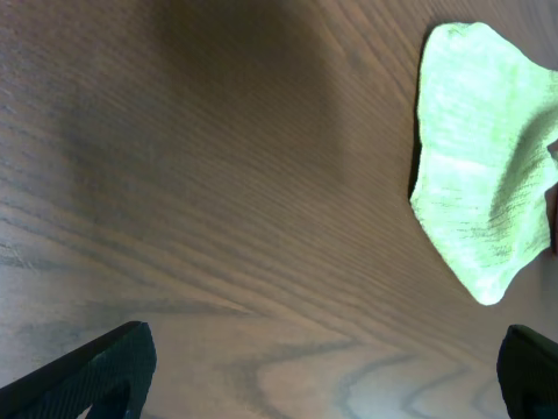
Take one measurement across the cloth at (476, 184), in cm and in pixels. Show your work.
Real size ≈ 23.1 cm
Edges: (453, 270), (514, 47)
Apparent size = √((514 − 453)² + (270 − 47)²) = 231 px
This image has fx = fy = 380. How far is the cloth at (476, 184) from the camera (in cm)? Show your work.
Distance from the camera = focal length × real size / apparent size = 380 × 23.1 / 231 = 38.0 cm
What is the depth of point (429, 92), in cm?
31.4
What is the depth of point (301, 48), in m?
0.236
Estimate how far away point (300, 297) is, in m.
0.263
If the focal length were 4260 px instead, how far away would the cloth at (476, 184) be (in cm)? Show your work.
Distance from the camera = focal length × real size / apparent size = 4260 × 23.1 / 231 = 426.0 cm
